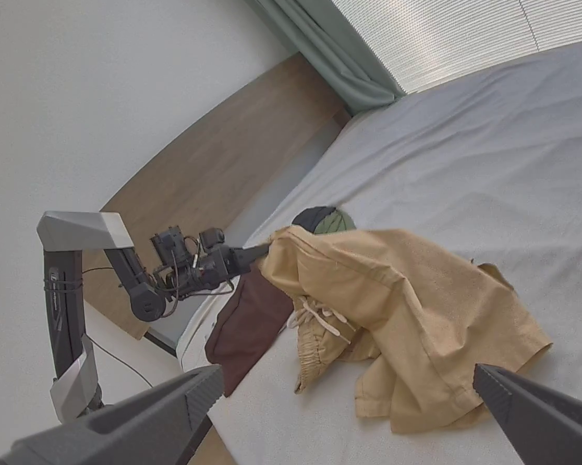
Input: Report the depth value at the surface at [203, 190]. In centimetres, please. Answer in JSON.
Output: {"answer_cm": 106}
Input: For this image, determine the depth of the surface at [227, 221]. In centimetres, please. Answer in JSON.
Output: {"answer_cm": 109}
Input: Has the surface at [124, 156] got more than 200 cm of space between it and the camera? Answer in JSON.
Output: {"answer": false}
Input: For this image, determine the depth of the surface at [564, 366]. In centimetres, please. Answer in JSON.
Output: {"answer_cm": 16}
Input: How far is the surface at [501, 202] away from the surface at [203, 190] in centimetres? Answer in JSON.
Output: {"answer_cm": 99}
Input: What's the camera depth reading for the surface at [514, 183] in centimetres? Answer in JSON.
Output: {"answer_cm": 36}
